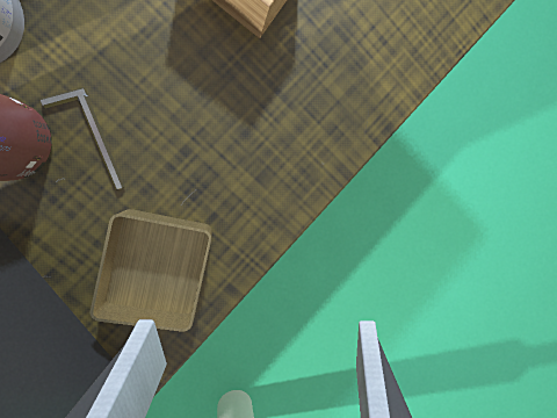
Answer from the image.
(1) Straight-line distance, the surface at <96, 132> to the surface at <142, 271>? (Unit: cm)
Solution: 10
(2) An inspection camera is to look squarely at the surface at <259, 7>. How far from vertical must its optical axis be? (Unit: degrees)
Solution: 89
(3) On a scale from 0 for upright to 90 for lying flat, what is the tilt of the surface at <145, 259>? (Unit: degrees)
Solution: 90
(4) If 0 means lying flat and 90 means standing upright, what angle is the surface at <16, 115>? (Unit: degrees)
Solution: 90
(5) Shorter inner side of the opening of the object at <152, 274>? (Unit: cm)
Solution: 6
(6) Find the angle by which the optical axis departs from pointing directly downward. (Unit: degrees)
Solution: 10
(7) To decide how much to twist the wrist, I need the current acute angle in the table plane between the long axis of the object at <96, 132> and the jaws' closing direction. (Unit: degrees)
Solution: 71
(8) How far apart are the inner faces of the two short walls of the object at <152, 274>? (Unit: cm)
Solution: 7
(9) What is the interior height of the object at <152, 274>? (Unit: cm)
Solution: 3
